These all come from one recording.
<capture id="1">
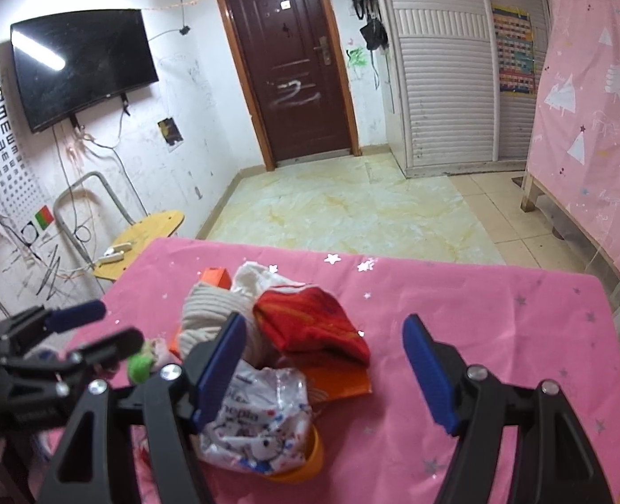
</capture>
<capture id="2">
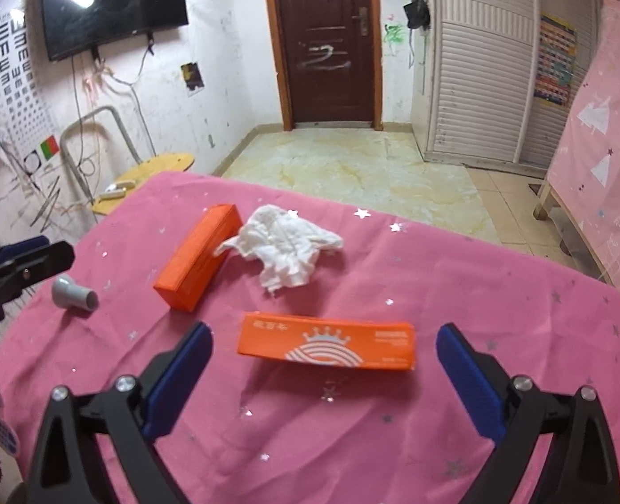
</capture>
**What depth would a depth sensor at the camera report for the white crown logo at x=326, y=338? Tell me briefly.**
Maybe 5 inches.

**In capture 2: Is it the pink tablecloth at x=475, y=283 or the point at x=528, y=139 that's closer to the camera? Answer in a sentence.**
I'd say the pink tablecloth at x=475, y=283.

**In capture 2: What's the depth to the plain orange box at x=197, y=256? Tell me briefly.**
Approximately 7 inches.

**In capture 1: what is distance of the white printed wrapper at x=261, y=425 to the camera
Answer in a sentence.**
The camera is 4 inches from the white printed wrapper at x=261, y=425.

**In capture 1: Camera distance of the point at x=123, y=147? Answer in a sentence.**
The depth is 43 inches.

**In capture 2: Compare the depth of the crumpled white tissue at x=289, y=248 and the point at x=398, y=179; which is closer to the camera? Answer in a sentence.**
The nearer one is the crumpled white tissue at x=289, y=248.

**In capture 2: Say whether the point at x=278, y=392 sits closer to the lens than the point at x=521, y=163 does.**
Yes.

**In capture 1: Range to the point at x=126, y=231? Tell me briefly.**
Looks like 39 inches.

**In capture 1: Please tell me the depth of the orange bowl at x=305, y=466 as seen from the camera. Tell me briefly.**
Close to 4 inches.

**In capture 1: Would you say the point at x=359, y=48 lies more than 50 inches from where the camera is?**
Yes.

